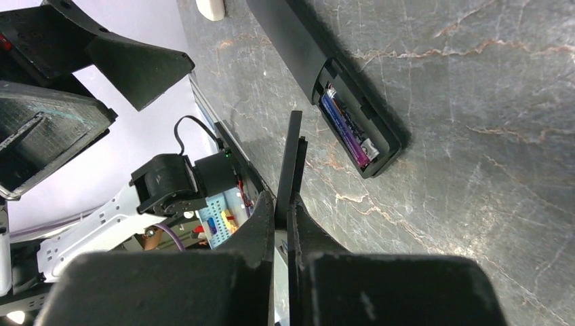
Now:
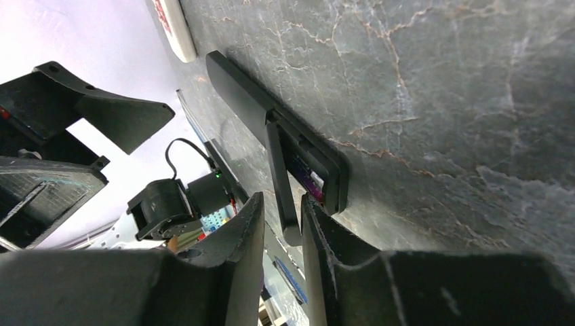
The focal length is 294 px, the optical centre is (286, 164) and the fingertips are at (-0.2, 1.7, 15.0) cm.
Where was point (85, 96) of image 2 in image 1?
[98, 37]
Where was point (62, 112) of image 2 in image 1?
[69, 55]
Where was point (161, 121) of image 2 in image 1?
[178, 72]
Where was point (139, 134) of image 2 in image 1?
[152, 88]
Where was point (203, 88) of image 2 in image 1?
[224, 56]
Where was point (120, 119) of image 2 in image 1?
[133, 68]
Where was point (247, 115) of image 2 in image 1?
[299, 61]
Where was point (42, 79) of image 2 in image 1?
[52, 14]
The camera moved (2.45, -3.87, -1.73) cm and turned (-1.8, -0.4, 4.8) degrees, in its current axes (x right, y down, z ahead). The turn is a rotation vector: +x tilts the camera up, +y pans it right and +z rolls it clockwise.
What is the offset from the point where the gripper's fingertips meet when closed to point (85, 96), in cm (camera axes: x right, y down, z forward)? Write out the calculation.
In image 1: (98, 37)
Lens distortion: small
With the camera's turn undone = (98, 37) rotated by (1.8, 0.4, -4.8) degrees = (88, 43)
Disparity in y = 43 − 96 = -53 px
Pixels from centre = 43 − 164 = -121 px
Depth = (focal length × move down − pixels from centre × move ahead) / disparity = (294 × (-3.87) − (-121) × (-1.73)) / (-53) = (-1137.78 − 209.33) / (-53) = -1347.11 / (-53) = 25.4 cm
Right of the camera ≈ -17.5 cm
Down from the camera ≈ -6.0 cm
Offset = (right, down, depth) − fingertips = (-17.5, -6.0, 25.4) − (-0.2, 1.7, 15.0) = (-17.3, -7.7, 10.4) cm
Between the fingers? no
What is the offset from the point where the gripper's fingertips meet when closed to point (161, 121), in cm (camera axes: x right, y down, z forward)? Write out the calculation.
In image 1: (178, 72)
Lens distortion: small
With the camera's turn undone = (178, 72) rotated by (1.8, 0.4, -4.8) degrees = (172, 71)
Disparity in y = 71 − 121 = -50 px
Pixels from centre = 71 − 164 = -93 px
Depth = (focal length × move down − pixels from centre × move ahead) / disparity = (294 × (-3.87) − (-93) × (-1.73)) / (-50) = (-1137.78 − 160.89) / (-50) = -1298.67 / (-50) = 26.0 cm
Right of the camera = (x − centre x) × depth / focal length = (161 − 286) × 26.0 / 294 = -11.1 cm
Down from the camera = (y − centre y) × depth / focal length = (121 − 164) × 26.0 / 294 = -3.8 cm
Offset = (right, down, depth) − fingertips = (-11.1, -3.8, 26.0) − (-0.2, 1.7, 15.0) = (-10.9, -5.5, 11.0) cm
Between the fingers? no
